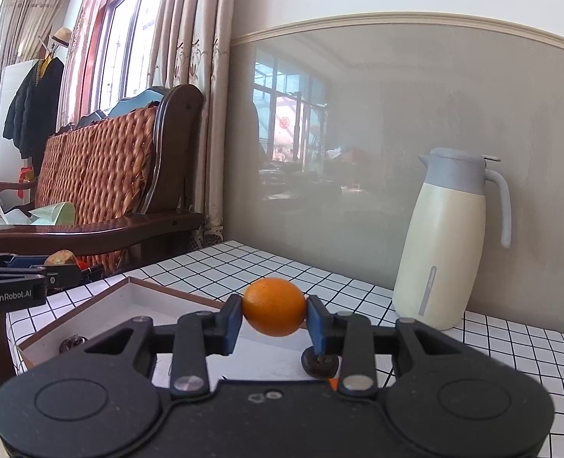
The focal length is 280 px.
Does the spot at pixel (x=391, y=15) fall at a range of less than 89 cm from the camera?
Yes.
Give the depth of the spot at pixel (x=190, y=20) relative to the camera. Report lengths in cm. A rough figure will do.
About 66 cm.
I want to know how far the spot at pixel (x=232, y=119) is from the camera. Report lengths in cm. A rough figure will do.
About 73 cm.
